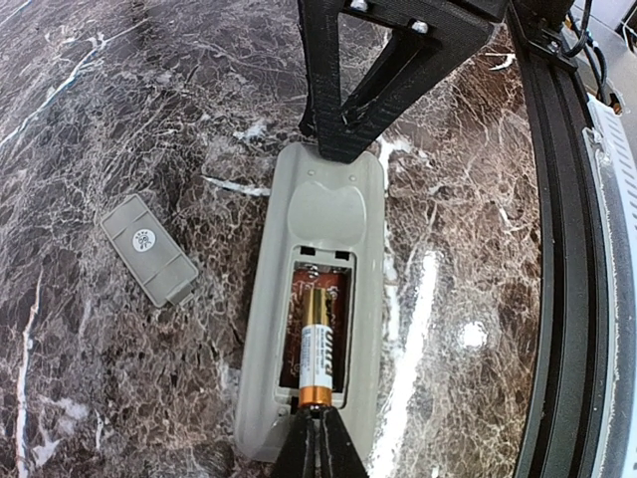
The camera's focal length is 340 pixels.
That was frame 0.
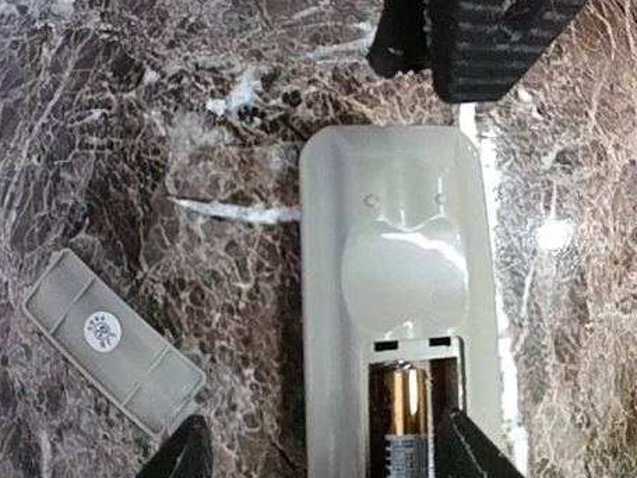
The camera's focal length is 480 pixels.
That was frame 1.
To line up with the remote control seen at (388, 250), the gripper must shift right.
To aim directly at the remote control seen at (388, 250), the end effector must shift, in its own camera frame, up.
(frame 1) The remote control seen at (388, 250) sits 4.3 in from the camera.
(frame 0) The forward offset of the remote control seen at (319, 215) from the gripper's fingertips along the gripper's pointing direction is 2.4 in.
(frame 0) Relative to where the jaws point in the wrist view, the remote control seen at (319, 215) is 1.7 in up.
